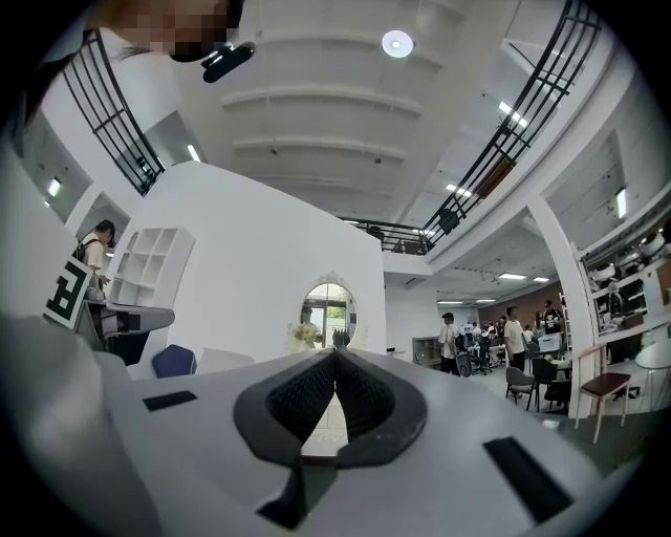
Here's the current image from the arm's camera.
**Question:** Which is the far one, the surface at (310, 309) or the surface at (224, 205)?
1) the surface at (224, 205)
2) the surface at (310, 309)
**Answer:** 1

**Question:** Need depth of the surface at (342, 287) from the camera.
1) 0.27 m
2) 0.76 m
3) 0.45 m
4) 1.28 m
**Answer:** 4

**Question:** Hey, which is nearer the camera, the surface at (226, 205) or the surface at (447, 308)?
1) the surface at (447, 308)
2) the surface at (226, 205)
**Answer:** 2

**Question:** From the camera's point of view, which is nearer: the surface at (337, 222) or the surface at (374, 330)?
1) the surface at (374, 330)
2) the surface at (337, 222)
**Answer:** 1

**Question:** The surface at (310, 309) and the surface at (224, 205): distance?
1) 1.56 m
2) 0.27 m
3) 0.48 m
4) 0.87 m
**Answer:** 1

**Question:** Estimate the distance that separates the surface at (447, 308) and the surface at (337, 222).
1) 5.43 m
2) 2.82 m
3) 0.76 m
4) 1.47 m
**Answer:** 1

